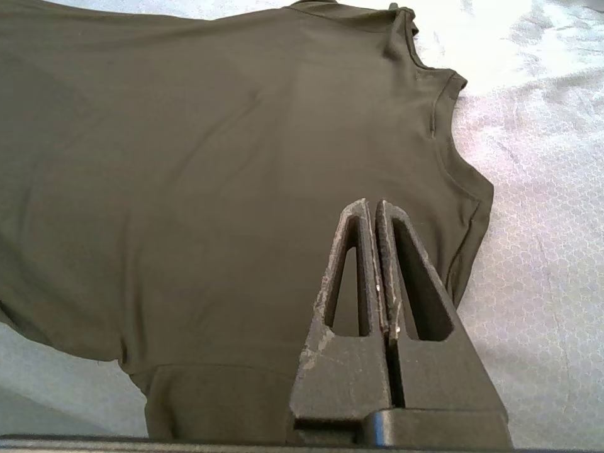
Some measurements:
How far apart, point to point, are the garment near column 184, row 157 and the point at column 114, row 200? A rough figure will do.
6 centimetres

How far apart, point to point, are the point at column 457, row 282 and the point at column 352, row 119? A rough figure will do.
18 centimetres

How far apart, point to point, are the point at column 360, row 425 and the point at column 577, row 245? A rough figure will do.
27 centimetres

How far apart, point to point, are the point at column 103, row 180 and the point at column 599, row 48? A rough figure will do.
58 centimetres

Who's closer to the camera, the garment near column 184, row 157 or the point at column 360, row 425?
It's the point at column 360, row 425.

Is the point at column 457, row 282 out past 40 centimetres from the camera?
Nope.

